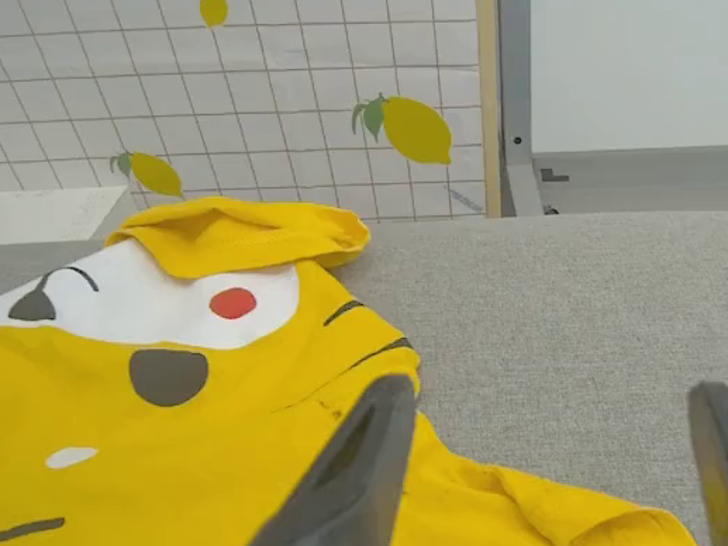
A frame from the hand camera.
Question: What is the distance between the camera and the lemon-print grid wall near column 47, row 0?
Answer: Roughly 84.2 centimeters from the viewpoint.

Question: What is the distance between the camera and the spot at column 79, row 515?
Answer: Roughly 26.8 centimeters from the viewpoint.

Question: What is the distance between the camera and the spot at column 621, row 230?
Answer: Roughly 39.3 centimeters from the viewpoint.

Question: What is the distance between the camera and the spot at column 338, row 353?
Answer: Roughly 31.6 centimeters from the viewpoint.

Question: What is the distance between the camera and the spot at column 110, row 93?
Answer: Roughly 89.8 centimeters from the viewpoint.

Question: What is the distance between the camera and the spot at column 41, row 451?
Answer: Roughly 29.7 centimeters from the viewpoint.

